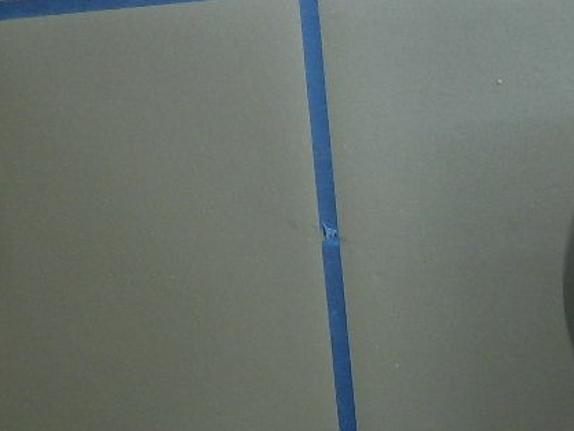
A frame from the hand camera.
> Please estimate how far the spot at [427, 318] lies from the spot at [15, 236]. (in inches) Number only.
9
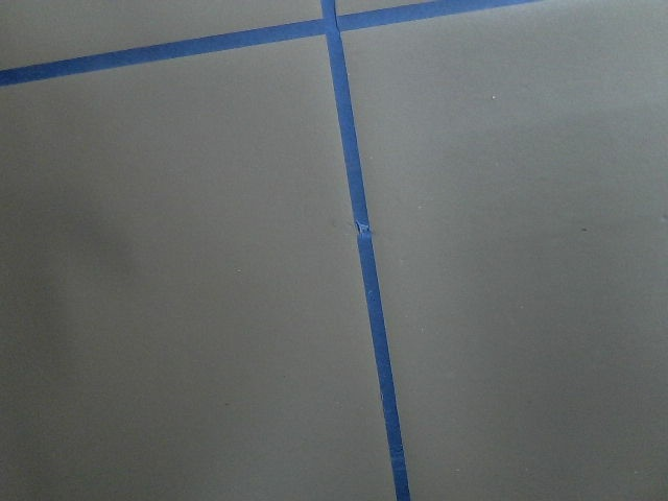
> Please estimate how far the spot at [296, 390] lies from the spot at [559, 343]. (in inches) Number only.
7
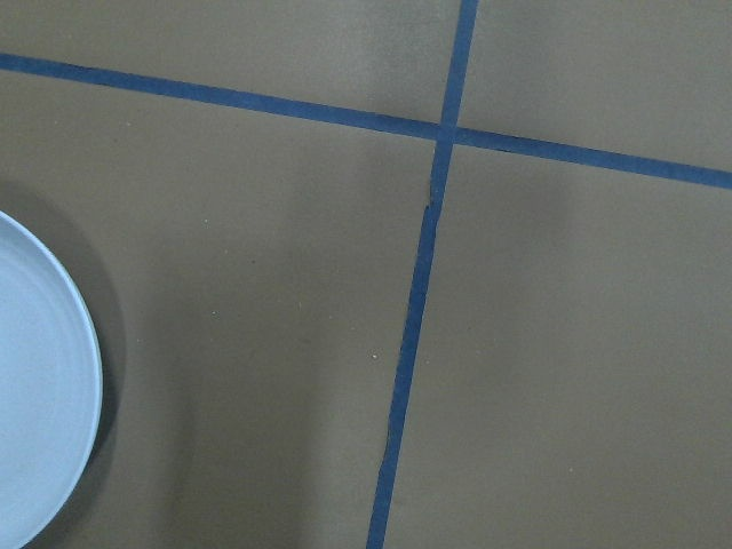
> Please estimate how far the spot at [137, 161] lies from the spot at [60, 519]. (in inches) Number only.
9
